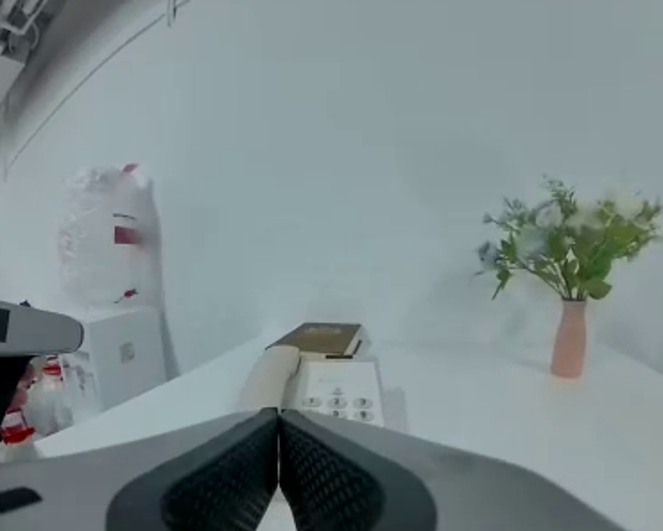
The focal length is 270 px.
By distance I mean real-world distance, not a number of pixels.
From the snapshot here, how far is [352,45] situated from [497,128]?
1.447 feet

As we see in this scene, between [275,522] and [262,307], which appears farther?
[262,307]

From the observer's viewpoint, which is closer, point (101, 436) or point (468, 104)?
point (101, 436)

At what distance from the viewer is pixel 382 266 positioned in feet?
2.16

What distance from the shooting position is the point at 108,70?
0.98m

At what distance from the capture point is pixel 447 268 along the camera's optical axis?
62.0 centimetres

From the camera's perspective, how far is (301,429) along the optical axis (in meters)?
0.09

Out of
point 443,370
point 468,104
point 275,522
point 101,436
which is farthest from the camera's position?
point 468,104

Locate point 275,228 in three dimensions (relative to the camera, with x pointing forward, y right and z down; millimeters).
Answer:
(732, -153, -103)

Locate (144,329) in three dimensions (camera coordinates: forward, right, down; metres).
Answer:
(0.769, -0.635, 0.217)

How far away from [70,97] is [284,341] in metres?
2.09

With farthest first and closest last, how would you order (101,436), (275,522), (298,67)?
(298,67), (101,436), (275,522)

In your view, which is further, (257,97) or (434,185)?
(257,97)

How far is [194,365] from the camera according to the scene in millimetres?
822

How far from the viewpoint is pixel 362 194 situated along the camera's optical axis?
668mm

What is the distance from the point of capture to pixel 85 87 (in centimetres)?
104.7

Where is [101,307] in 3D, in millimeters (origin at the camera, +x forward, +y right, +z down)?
(687, -754, 134)

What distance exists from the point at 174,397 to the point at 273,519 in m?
0.29

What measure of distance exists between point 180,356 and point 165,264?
340 mm

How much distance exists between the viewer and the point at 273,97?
726 mm

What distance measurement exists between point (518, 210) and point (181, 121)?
102.9cm

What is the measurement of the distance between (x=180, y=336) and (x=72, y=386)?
1.480 ft

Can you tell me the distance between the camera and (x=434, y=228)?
0.63m
